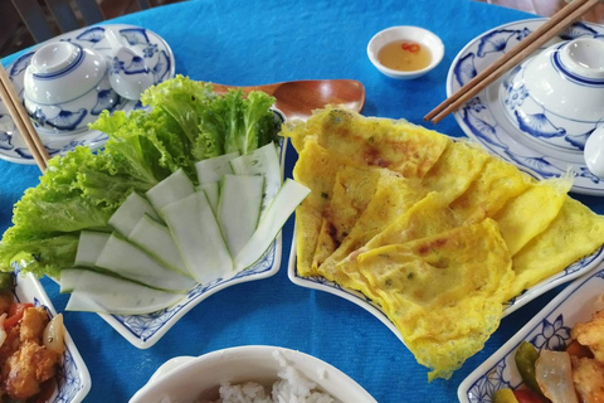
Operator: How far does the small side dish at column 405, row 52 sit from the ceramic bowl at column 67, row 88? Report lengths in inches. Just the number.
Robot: 13.9
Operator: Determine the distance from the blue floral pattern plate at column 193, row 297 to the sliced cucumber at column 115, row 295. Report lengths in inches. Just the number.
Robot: 2.6
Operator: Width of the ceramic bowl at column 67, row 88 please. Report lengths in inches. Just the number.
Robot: 3.9
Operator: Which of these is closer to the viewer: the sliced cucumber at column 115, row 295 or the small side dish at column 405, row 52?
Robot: sliced cucumber
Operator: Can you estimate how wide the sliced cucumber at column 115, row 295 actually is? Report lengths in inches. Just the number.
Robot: 1.1
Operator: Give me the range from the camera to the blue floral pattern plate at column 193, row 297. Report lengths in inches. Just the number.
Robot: 22.3
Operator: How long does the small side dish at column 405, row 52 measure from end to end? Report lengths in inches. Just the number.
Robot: 3.2
